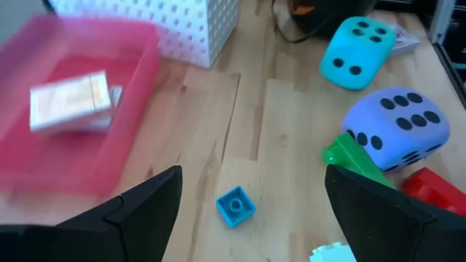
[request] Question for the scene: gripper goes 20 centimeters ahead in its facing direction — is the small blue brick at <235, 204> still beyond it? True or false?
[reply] false
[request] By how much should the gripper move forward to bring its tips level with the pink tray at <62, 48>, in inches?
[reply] 12.3 inches
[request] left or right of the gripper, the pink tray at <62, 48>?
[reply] left
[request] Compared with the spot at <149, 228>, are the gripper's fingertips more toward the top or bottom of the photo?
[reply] top
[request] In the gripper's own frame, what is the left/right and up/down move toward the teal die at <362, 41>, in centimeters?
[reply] right: 16.8 centimeters, then up: 6.5 centimeters
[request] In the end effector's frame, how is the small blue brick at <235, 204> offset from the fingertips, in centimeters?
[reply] left: 1.0 centimeters, then down: 10.4 centimeters, then forward: 11.6 centimeters
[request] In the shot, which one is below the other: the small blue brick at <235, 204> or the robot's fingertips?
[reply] the small blue brick at <235, 204>
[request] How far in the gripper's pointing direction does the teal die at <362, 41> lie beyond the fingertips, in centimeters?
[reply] 25.6 centimeters
